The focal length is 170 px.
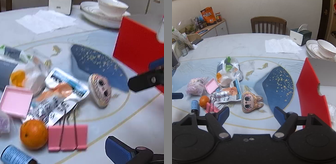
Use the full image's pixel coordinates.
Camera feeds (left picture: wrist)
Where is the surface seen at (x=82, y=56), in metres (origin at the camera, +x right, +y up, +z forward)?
(0.001, 0.060, 0.400)

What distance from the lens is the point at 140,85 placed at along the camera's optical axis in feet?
0.619

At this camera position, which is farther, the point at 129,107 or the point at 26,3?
the point at 26,3

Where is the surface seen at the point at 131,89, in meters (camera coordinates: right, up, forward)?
(0.059, -0.008, 0.197)

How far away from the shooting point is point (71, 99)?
26.8 cm

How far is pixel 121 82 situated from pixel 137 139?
5.20 inches

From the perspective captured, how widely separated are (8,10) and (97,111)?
1.109 metres

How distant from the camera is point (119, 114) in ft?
0.920

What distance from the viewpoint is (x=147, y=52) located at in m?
0.349

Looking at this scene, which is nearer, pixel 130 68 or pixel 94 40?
pixel 130 68

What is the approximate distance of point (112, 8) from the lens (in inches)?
21.24

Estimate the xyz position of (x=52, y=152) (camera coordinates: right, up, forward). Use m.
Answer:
(-0.035, -0.090, 0.204)

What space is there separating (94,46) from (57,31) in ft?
0.409

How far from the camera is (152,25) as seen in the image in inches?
19.64

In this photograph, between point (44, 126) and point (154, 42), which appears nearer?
point (44, 126)

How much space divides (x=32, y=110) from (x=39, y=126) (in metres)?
0.050

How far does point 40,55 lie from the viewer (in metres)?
0.373

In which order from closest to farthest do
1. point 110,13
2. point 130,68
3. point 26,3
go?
1. point 130,68
2. point 110,13
3. point 26,3

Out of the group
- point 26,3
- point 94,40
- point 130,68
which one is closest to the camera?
point 130,68

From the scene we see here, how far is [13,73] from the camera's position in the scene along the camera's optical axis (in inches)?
9.74

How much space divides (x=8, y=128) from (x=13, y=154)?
1.64 inches

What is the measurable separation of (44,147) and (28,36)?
0.326m

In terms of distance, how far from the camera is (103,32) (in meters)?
0.547
